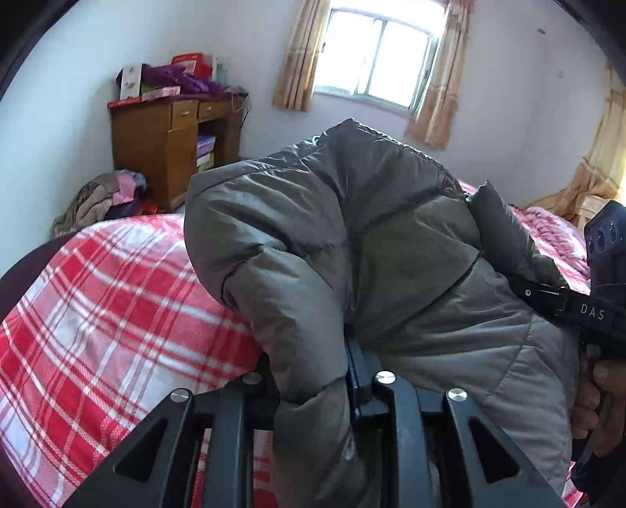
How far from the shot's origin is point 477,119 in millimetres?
1490

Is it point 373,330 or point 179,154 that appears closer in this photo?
point 373,330

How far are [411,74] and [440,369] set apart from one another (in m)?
2.405

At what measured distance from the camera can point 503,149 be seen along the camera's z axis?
1566 millimetres

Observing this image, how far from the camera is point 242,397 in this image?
0.224ft

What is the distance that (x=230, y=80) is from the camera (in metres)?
1.608

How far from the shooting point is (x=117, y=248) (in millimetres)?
207

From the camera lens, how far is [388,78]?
155.9 centimetres

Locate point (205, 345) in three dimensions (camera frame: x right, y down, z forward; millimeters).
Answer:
(-78, 56, 157)

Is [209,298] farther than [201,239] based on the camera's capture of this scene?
Yes

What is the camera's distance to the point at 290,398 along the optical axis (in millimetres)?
72

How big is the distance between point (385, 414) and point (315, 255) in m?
0.081

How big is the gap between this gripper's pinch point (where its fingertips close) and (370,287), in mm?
40

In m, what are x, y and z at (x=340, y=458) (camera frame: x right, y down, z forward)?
(0.009, 0.062, 0.061)

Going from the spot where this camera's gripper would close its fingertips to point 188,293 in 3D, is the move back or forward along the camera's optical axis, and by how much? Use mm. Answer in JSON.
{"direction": "forward", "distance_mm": 56}

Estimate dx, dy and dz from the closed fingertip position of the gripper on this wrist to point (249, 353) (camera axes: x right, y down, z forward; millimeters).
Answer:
(-44, 25, 28)

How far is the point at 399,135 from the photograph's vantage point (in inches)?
71.74

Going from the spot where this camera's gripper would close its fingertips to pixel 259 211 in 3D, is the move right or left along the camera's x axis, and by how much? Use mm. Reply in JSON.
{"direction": "left", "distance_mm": 25}

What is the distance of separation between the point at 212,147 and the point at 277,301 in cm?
192.9

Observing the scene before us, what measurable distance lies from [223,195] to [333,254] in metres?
0.065

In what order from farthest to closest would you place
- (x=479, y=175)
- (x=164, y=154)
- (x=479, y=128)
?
(x=479, y=175)
(x=479, y=128)
(x=164, y=154)

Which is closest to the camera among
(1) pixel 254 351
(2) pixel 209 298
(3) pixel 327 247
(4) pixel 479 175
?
(3) pixel 327 247

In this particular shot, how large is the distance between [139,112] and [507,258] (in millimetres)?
1623

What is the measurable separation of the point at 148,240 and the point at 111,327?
0.381 ft

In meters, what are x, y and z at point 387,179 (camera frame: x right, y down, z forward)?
(0.049, -0.058, 0.145)

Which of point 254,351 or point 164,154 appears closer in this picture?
point 254,351

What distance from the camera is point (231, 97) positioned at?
57.13 inches
